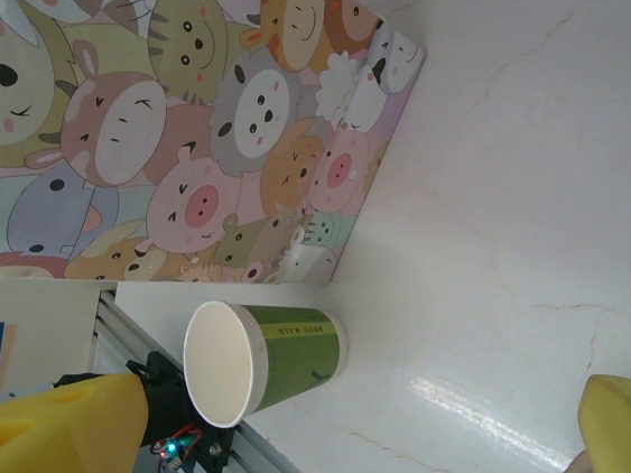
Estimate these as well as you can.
> Does the lidless green cup span more than 5.3 cm in width?
Yes.
> Imagine sliding the cartoon-printed paper gift bag near (195,132) to where the lidless green cup near (252,356) is: how far left/right, up/down and forward/back does it go, by the camera's axes? (in centimetres) Roughly is fine. Positive means left and down and forward.
[-2, 13, 5]
